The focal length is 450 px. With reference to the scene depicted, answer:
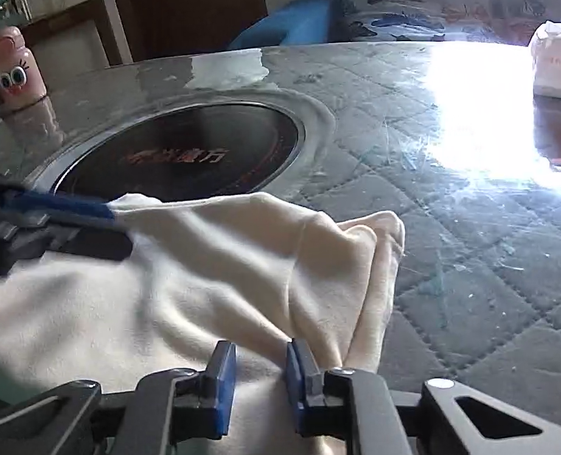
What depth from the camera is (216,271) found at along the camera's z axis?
197mm

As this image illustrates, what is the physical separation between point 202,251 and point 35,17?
284.0 centimetres

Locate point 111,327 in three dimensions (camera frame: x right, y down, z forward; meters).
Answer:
(-0.070, 0.042, 0.177)

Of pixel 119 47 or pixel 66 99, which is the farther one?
pixel 119 47

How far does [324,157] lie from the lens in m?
0.337

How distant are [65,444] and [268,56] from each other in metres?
0.611

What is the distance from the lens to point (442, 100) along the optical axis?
0.392 meters

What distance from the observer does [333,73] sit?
49.5cm

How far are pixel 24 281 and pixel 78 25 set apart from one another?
2493 millimetres

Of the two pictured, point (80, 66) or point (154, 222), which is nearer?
point (154, 222)

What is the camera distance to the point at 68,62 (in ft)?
7.611

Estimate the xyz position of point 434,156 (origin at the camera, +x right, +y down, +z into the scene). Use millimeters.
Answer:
(111, -52, 311)

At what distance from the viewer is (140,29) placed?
2395 mm

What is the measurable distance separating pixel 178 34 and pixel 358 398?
2.693 meters

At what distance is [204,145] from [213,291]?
0.242m

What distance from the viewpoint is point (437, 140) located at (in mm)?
330

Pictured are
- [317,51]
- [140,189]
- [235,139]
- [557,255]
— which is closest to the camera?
[557,255]

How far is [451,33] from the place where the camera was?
4.843 ft

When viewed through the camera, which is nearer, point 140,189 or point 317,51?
point 140,189

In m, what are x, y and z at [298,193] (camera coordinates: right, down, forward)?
(0.012, -0.023, 0.302)

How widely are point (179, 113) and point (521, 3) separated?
5.274 feet

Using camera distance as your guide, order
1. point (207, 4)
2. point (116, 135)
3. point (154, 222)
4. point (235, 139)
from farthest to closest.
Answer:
1. point (207, 4)
2. point (116, 135)
3. point (235, 139)
4. point (154, 222)

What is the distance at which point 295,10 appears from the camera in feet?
5.185
